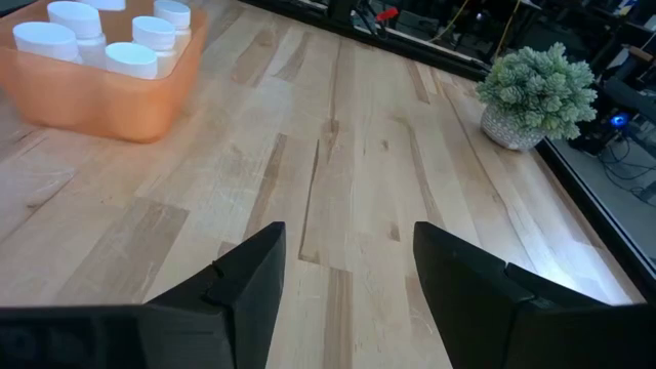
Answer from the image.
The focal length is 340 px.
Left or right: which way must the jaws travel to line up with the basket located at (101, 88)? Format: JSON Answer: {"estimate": "left"}
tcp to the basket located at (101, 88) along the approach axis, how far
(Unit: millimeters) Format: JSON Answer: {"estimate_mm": 167}
